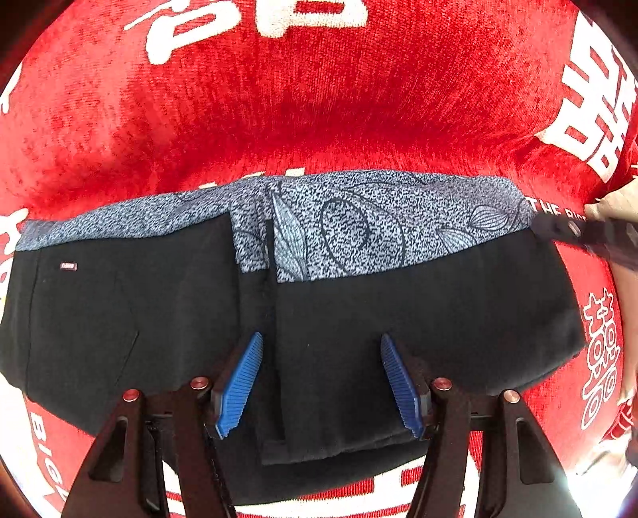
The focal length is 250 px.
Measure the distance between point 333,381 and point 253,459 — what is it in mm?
68

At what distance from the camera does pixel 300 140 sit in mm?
187

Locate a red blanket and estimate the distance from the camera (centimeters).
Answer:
(319,100), 14.7 centimeters

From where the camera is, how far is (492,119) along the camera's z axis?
15.2cm

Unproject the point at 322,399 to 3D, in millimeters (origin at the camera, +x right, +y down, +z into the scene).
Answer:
(1, 64, 112)

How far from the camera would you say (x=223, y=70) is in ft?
0.364

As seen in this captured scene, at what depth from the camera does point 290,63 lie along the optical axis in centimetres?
11.6

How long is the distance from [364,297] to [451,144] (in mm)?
181

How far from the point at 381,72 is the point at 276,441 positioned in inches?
9.26

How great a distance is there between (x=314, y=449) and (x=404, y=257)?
0.120m

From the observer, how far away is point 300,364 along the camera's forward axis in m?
0.119

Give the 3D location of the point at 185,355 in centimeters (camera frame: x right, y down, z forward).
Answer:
(-8.0, 5.0, 12.6)

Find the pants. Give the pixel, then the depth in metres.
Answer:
(160, 319), 0.137 metres

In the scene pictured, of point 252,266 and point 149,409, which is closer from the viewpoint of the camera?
point 149,409

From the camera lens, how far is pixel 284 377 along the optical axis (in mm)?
116

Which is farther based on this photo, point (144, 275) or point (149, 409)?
point (144, 275)

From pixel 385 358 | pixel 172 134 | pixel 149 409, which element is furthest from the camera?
pixel 172 134

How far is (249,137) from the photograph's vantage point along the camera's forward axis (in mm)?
175

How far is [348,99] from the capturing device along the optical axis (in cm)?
14.8
